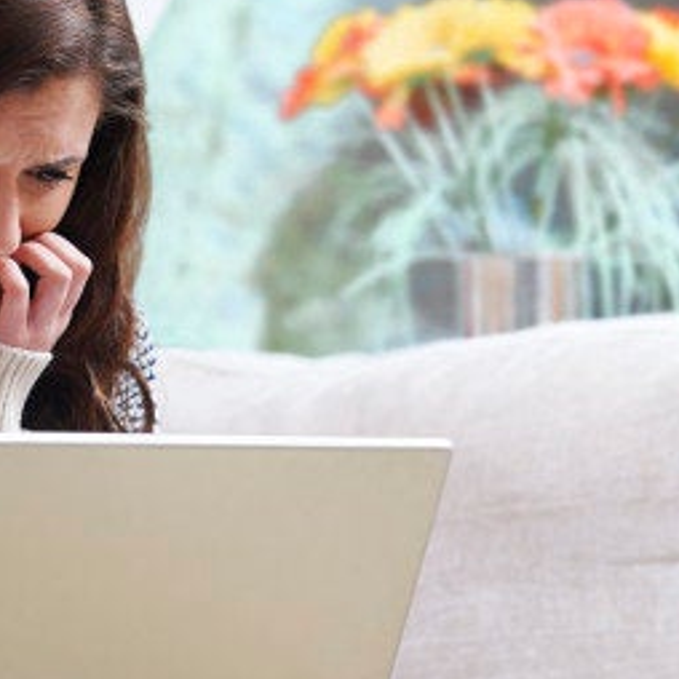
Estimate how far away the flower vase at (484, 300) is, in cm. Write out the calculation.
Edges: (409, 297), (582, 290)
True size: about 21.8 cm
Apparent size = sqrt((582 - 409)^2 + (297 - 290)^2) = 173 px
Focal length: about 3770 px
Distance = focal length * true size / apparent size = 3770 * 21.8 / 173 = 475.1 cm
